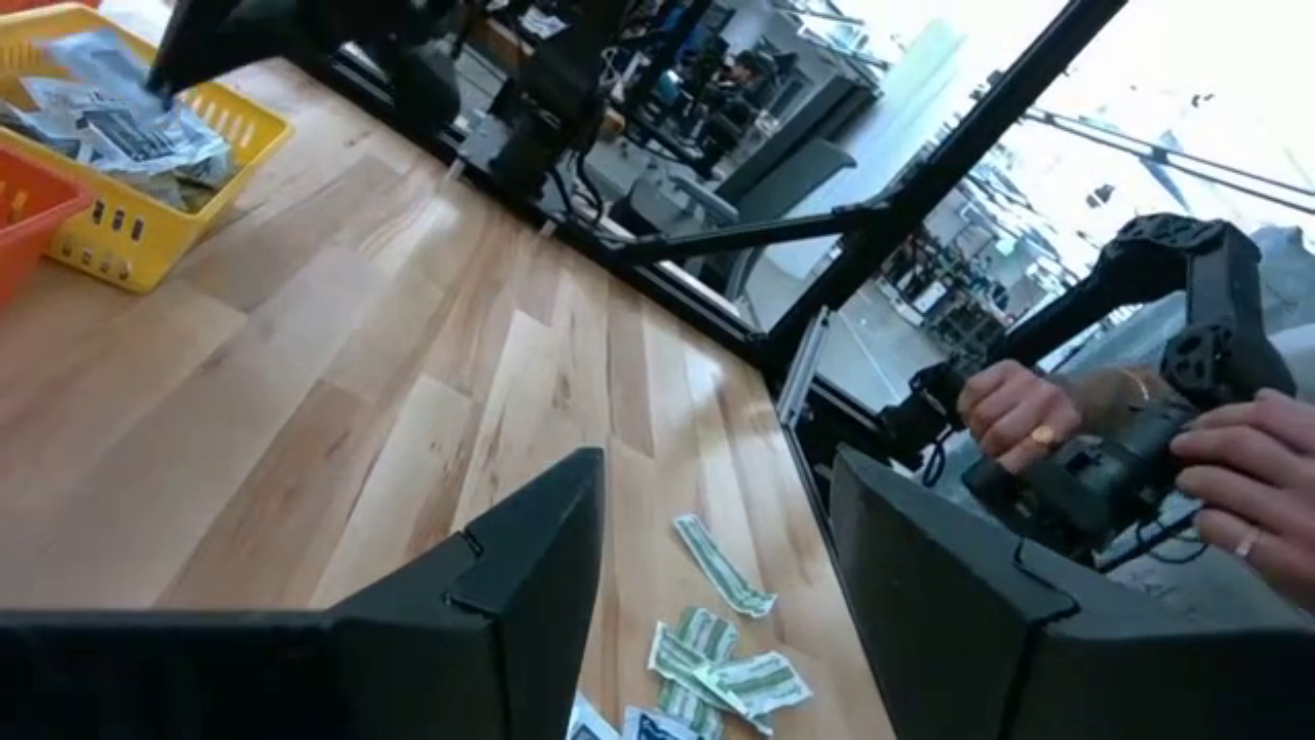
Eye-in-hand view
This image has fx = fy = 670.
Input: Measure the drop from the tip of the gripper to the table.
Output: The tips are 18.9 centimetres up.
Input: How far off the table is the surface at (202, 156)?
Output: Its height is 4.6 centimetres.
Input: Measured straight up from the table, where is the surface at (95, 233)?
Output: It's 2.8 centimetres up.
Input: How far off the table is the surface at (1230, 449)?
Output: Its height is 25.5 centimetres.
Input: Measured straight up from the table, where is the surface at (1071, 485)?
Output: Its height is 19.0 centimetres.
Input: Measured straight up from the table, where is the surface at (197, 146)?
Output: It's 4.6 centimetres up.
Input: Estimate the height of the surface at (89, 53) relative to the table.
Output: Its height is 4.8 centimetres.
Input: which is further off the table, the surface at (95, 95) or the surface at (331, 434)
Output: The surface at (95, 95) is higher.
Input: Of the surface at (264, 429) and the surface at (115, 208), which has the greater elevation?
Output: It's the surface at (115, 208).
